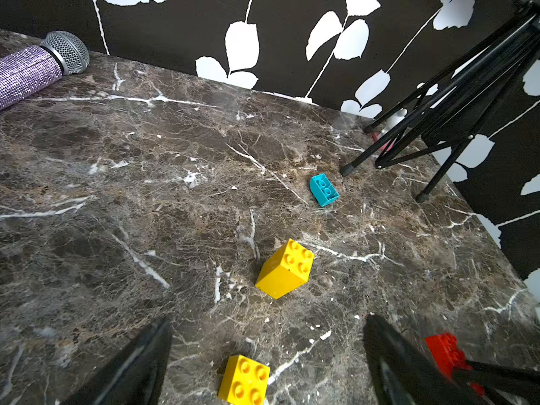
### Would a gripper nudging the glittery purple microphone straight to the image's closest side edge push it left or right?
left

### Suppose the glittery purple microphone gets towed away from the tall yellow lego brick at (284, 274). Which side of the glittery purple microphone is at the front, left or right?
left

### Suppose the image is mirrored top-to-bottom; is the tall yellow lego brick at (284, 274) then positioned higher in it than the glittery purple microphone?
yes

### When rendering a z-buffer whose values increase with distance from the camera, which has the larger value, the blue brick at (322, 189) or the tall yellow lego brick at (284, 274)?
the blue brick

### To touch the tall yellow lego brick at (284, 274), would the camera have to travel farther than the blue brick at (322, 189) is from it?
no

### For a loop over y counting down from height-1 in top-left-origin pixel coordinates, which is reached first, the tall yellow lego brick at (284, 274) or the blue brick at (322, 189)?
the tall yellow lego brick

